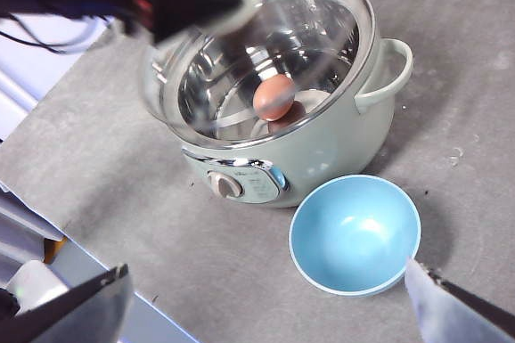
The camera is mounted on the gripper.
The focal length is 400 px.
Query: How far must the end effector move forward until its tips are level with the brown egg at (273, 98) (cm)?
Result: The brown egg at (273, 98) lies ahead of the gripper tips, along the gripper axis, by 33.8 centimetres.
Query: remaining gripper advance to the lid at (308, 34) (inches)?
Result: Depth-wise, along the approach, the lid at (308, 34) lies in front of the fingers by 14.7 inches.
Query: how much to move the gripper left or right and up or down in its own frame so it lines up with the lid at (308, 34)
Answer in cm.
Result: The sideways and vertical offset from the gripper's axis to the lid at (308, 34) is 4.1 centimetres right and 8.0 centimetres up.
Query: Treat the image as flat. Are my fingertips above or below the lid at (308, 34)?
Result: The fingertips appear below the lid at (308, 34) in the image.
